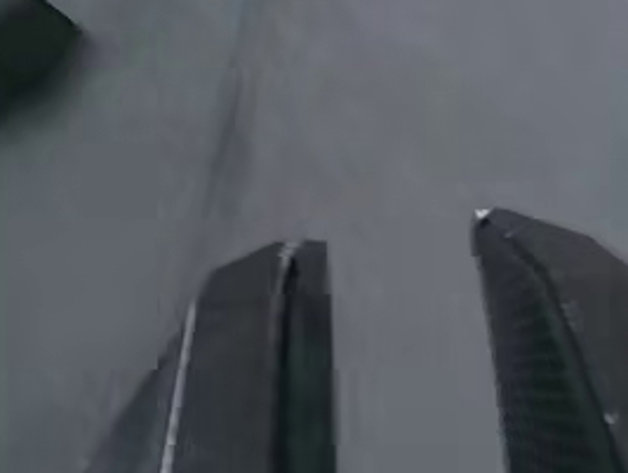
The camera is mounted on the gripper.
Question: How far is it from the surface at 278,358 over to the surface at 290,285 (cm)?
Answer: My estimate is 0.9 cm.

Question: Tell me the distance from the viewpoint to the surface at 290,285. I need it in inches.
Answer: It's roughly 3.0 in from the lens.

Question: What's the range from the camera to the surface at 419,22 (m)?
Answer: Its depth is about 0.197 m.

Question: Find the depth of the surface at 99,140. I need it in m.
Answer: About 0.149 m from the camera.

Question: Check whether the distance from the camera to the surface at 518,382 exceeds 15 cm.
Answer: no

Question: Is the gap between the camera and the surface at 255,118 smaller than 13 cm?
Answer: no

